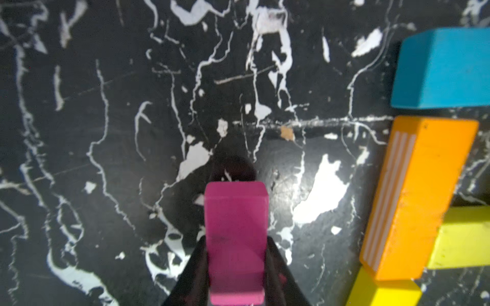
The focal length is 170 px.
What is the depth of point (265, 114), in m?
0.085
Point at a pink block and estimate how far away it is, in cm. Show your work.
Location: (235, 201)
Edge pixels: (206, 243), (266, 243)
Apparent size = 266 - 206 = 60 px
Physical size ~ 2.8 cm
Depth = focal length * physical size / apparent size = 170 * 2.8 / 60 = 7.9 cm
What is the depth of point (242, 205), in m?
0.074
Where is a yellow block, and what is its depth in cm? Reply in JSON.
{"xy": [371, 292], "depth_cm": 10.2}
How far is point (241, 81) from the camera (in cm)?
8.0
